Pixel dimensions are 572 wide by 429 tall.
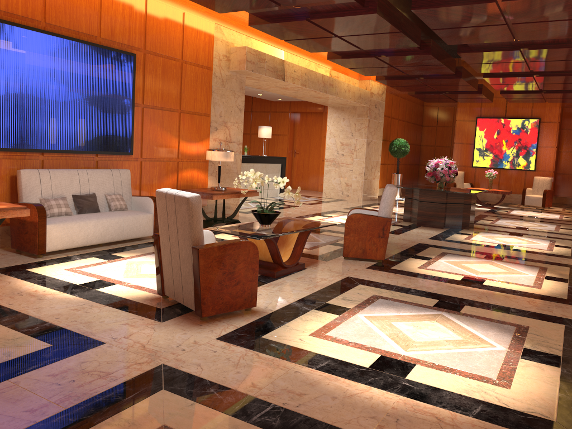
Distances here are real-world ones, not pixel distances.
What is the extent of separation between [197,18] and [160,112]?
1794 mm

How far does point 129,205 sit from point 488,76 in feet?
28.8

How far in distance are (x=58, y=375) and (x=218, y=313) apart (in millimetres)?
1270

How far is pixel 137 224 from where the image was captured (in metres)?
6.50

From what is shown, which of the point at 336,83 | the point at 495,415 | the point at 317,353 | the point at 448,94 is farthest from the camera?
the point at 448,94

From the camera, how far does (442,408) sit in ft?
8.68

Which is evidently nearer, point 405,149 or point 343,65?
point 343,65

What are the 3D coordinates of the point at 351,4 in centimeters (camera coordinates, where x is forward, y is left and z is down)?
(682, -90, -262)

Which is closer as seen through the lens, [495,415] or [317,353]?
[495,415]

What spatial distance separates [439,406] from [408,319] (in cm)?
142

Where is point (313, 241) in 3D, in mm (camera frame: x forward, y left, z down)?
(7425, -406, 695)

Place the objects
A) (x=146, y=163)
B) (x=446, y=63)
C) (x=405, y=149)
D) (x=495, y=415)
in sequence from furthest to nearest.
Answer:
(x=405, y=149) → (x=446, y=63) → (x=146, y=163) → (x=495, y=415)

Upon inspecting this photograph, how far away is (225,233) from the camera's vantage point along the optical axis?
4.85 m

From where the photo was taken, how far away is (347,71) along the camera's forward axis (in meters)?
13.6

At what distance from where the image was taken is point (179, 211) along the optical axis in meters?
3.75

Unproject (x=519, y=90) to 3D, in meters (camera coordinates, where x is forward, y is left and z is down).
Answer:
(13.12, -6.18, -2.77)

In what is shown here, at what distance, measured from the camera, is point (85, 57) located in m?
6.40

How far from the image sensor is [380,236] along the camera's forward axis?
20.0ft

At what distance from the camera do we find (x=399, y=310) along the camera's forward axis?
4298 mm

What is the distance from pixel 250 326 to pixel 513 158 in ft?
50.3

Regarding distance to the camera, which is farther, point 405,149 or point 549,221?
point 405,149

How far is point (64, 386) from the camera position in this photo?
2.64 meters

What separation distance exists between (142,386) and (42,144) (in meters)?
4.29
